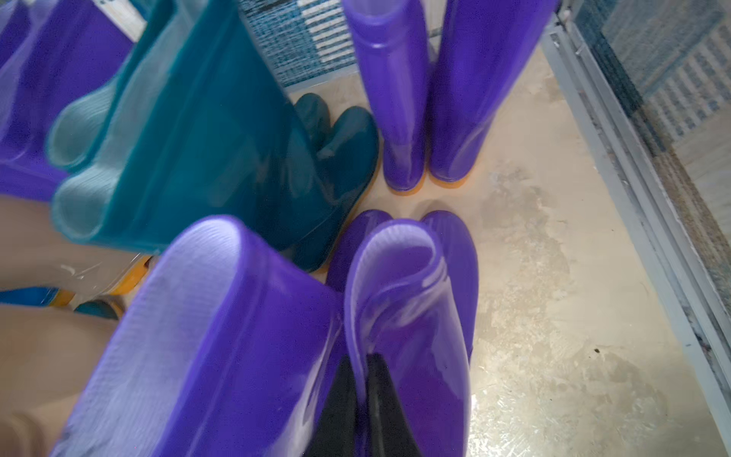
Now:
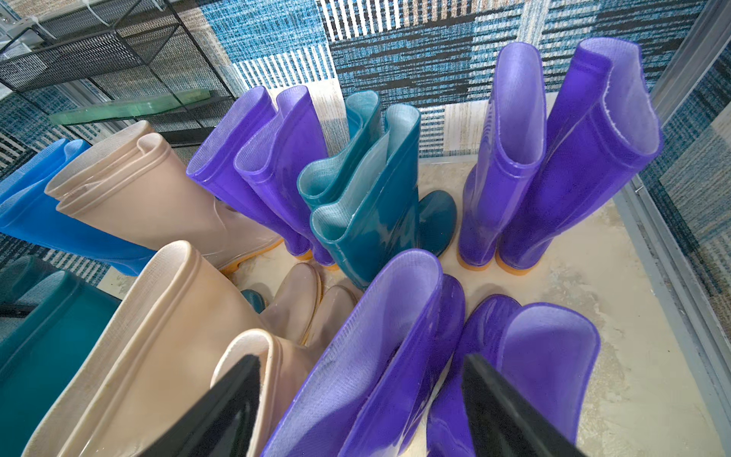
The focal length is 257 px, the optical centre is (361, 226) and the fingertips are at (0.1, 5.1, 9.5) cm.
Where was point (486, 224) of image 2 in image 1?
[391, 137]
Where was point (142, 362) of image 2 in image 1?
out of view
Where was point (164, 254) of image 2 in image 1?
out of view
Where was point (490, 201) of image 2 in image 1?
[376, 100]
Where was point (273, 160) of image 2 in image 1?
[24, 115]
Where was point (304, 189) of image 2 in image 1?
[61, 154]
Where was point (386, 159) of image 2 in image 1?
[166, 66]
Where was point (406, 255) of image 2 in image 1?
[186, 236]
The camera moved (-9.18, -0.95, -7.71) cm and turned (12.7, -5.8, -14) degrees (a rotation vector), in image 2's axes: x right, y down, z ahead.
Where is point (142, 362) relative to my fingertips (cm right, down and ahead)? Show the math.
Match in image 1: out of view, so can't triangulate
Depth ≈ 20.7 cm
Right of the camera ≈ -17.6 cm
Down from the camera ≈ 10.3 cm
Offset = (right, down, depth) − fingertips = (-17.6, 10.3, 20.7) − (0.1, 5.1, 9.5) = (-17.7, 5.2, 11.2) cm
Between the fingers? no
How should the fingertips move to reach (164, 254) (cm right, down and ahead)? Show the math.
Match in image 1: out of view, so can't triangulate
Depth ≈ 24.5 cm
Right of the camera ≈ -18.8 cm
Down from the camera ≈ 2.5 cm
Offset = (right, down, depth) − fingertips = (-18.8, 2.5, 24.5) − (0.1, 5.1, 9.5) = (-18.9, -2.6, 15.0) cm
Between the fingers? no
